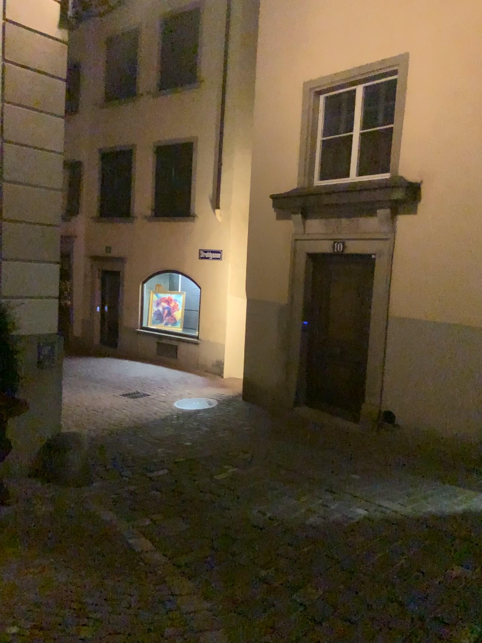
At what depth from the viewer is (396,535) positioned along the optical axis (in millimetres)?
3855

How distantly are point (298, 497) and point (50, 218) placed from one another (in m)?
3.21

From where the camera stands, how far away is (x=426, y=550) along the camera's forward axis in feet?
12.0

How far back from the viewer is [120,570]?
3189 millimetres

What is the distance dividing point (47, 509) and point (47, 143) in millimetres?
2986

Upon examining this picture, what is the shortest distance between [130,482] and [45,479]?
0.73 m

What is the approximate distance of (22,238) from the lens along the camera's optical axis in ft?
14.7

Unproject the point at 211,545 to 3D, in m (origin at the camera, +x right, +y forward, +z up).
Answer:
(-0.20, 3.63, -1.56)

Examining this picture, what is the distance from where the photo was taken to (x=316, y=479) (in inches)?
196

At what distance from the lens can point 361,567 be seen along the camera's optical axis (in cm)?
337

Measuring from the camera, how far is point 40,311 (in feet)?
15.3

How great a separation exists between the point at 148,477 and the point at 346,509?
70.7 inches

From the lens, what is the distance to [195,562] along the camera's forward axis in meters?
3.38

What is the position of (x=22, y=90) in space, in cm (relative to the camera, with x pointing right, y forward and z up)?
(-181, 444, 186)

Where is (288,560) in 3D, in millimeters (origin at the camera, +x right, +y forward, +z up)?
(314, 3449, -1584)

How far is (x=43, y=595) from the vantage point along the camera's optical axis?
9.21 ft
